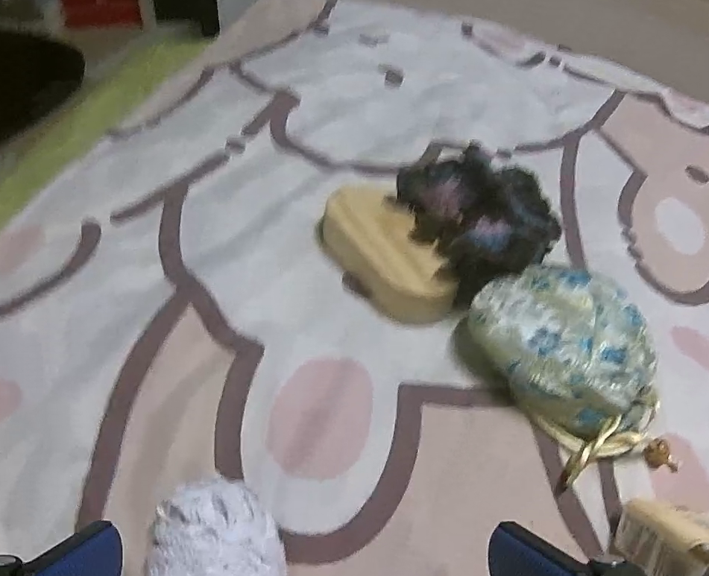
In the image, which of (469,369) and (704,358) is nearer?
(469,369)

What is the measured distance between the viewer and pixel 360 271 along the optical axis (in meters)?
0.285

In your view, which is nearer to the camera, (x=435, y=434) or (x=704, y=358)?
(x=435, y=434)

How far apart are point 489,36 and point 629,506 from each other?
0.492 m

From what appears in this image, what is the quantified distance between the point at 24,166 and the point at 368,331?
0.573 metres

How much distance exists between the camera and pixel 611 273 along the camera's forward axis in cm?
31.7

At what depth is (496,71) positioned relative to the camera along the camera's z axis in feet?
1.614

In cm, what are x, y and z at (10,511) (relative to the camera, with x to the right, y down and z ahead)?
(-13.7, 8.4, 17.7)

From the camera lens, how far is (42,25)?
1.282 meters

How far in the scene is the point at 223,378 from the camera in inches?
9.25

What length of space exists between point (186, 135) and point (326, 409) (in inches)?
9.43

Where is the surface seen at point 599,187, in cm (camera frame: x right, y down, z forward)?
(17.8, -8.0, 37.7)

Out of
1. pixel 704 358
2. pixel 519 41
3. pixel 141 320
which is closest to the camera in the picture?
pixel 141 320

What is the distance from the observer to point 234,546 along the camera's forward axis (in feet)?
0.509

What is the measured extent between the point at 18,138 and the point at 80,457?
87.6cm

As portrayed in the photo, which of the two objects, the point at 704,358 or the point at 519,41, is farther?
the point at 519,41

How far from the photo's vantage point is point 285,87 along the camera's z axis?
0.429 metres

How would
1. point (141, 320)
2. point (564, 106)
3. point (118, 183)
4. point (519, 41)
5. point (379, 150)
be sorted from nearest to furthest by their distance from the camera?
point (141, 320)
point (118, 183)
point (379, 150)
point (564, 106)
point (519, 41)

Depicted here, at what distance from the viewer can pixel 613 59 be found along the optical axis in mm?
592

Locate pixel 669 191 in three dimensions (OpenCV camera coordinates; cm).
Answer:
(24.8, -8.7, 38.7)

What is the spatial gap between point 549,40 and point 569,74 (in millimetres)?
123

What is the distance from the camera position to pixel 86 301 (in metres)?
0.254

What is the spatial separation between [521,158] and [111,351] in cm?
30.7
